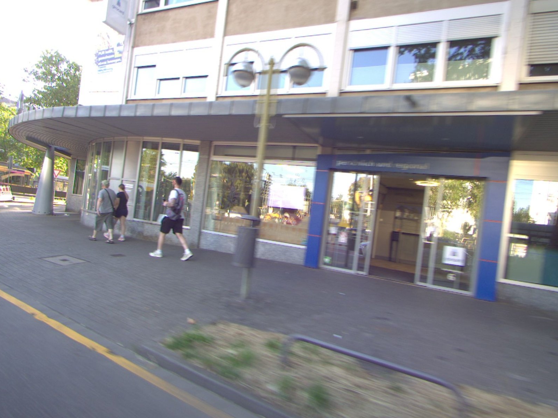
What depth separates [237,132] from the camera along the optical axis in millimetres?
8543

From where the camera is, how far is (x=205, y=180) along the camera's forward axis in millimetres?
10009

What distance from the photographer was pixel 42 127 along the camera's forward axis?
1128cm

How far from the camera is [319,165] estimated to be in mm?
8422

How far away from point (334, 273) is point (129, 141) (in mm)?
7582

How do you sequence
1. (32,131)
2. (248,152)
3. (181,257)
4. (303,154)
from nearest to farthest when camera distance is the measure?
(181,257) → (303,154) → (248,152) → (32,131)

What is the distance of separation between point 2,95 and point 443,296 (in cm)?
3356

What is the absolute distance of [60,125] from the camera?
10.5 meters

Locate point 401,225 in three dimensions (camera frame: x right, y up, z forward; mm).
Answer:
(4588, -590, 12823)

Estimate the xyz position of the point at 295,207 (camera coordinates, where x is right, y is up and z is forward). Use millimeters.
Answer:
(426, 25, 9036)

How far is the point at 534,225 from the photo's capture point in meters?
6.77

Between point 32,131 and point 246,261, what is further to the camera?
point 32,131

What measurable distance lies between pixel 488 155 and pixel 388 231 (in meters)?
6.38

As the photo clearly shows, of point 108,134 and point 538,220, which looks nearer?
point 538,220

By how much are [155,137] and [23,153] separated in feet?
199

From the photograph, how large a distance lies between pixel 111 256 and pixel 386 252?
31.0 feet

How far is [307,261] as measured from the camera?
840cm

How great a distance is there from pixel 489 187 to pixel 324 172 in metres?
3.47

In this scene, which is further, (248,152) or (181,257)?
(248,152)

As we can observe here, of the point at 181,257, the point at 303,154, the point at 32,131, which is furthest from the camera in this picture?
the point at 32,131

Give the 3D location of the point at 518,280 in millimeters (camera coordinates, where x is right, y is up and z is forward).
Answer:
(4931, -1414, 7006)

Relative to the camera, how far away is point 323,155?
8.55 m

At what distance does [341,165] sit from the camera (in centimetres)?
818
